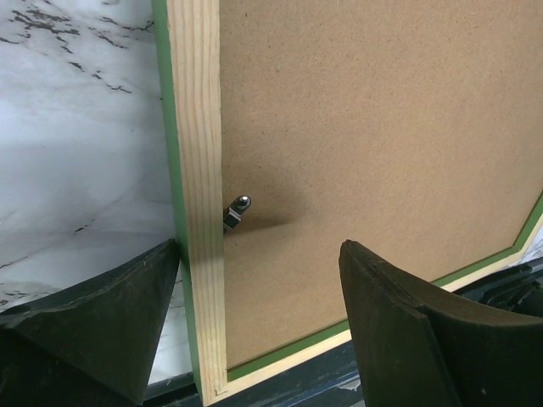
In this image, the depth of the metal turn clip at pixel 237,209 is roughly 0.150 metres.
In this image, the depth of the spot at pixel 234,60 is roughly 0.117 metres.
In this image, the depth of the spot at pixel 318,206 is roughly 0.174 metres.
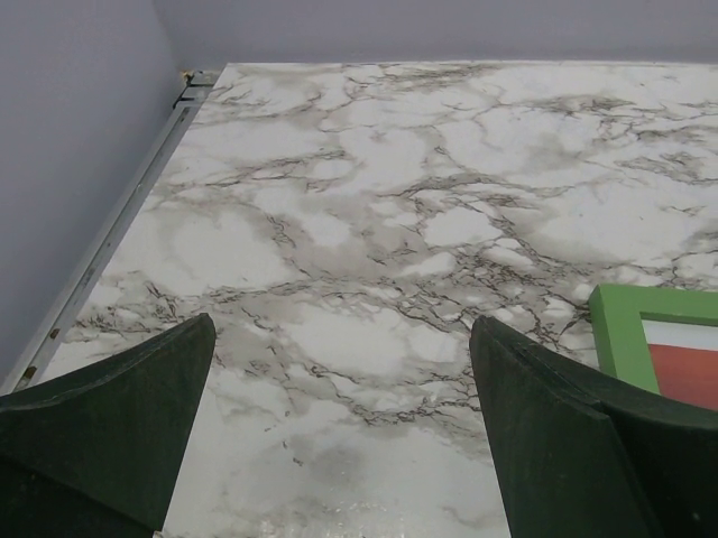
In this image, the depth of the metal rail at pixel 107,241 is roughly 0.366 metres.
In this image, the depth of the spot at pixel 567,248 is roughly 0.318 metres.
In this image, the depth of the spot at pixel 668,229 is roughly 0.323 metres.
